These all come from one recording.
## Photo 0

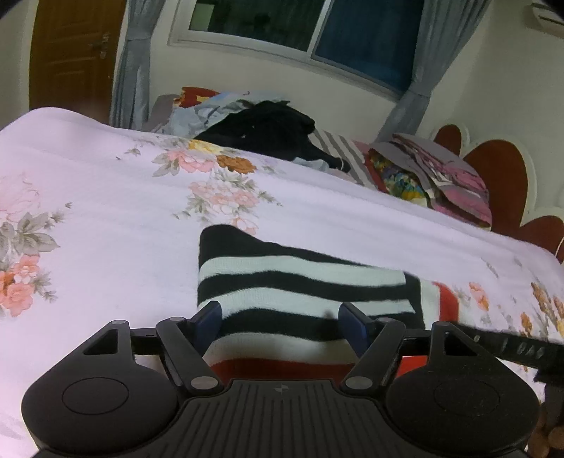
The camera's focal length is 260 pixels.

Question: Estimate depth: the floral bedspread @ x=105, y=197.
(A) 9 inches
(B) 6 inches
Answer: A

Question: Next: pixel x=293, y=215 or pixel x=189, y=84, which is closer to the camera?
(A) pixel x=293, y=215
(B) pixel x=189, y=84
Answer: A

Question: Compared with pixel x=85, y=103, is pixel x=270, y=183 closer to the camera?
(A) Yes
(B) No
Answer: A

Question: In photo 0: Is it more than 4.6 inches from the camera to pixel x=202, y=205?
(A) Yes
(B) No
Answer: A

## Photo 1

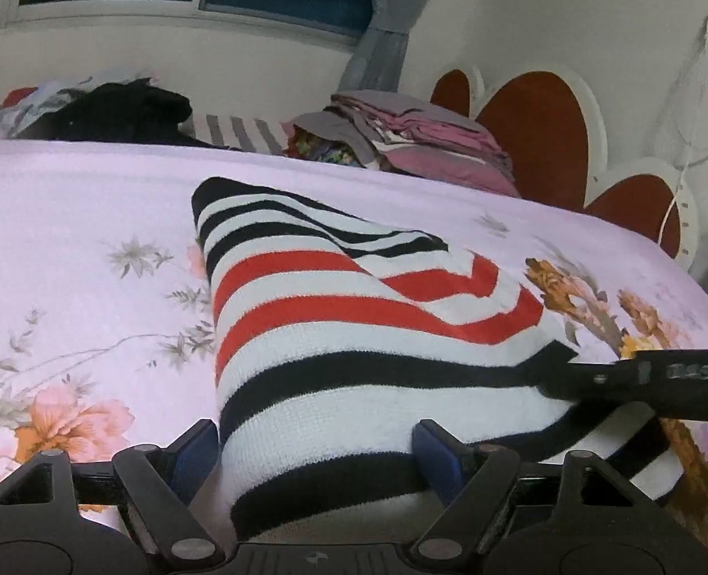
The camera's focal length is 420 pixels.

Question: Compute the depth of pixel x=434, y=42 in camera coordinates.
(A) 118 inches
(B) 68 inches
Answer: B

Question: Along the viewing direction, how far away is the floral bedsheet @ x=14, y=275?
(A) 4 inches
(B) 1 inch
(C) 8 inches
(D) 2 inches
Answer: C

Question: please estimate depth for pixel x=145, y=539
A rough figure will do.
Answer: 2 inches

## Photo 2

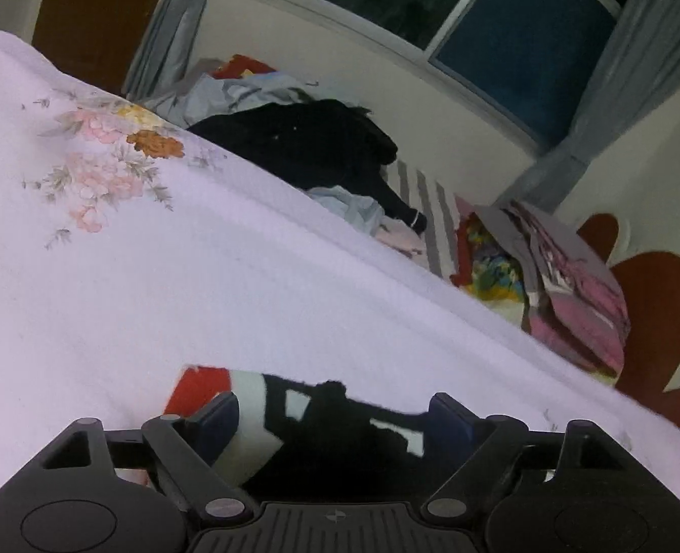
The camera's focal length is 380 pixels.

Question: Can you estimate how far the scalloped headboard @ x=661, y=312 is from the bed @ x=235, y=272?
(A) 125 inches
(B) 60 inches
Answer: B

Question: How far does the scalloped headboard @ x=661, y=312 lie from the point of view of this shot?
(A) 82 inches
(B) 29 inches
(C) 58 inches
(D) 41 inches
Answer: D

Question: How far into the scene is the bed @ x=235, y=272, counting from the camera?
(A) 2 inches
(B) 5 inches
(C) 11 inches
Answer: C

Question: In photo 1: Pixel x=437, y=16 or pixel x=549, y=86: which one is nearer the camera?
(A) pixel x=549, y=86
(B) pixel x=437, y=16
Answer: A

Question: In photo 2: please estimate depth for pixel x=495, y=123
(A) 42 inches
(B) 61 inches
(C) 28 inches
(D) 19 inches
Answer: B

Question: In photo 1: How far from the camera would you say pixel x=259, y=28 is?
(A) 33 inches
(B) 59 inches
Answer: B

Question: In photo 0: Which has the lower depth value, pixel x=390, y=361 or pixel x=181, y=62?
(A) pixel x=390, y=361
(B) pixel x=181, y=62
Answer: A

